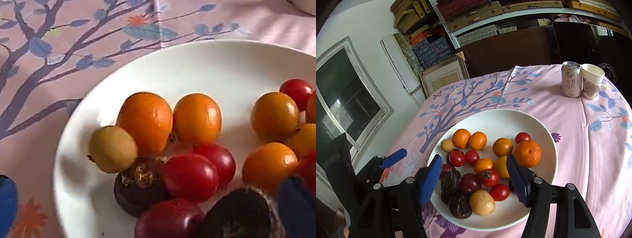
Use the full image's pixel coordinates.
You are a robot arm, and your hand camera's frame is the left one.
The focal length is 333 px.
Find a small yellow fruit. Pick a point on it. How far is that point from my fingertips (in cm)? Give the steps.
Where the fingertips would meet: pixel (146, 175), depth ≈ 13.1 cm
Small yellow fruit: pixel (113, 148), depth ≈ 19.8 cm
Ahead = object depth - fingertip depth = 19.8 - 13.1 = 6.7 cm
Right of the fingertips ≈ -2.0 cm
Down from the fingertips ≈ 0.2 cm
Total distance = √(ahead² + right² + down²) = √(6.7² + (-2.0)² + 0.2²) = 7.0 cm
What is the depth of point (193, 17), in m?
0.412
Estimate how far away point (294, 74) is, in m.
0.281
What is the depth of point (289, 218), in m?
0.100
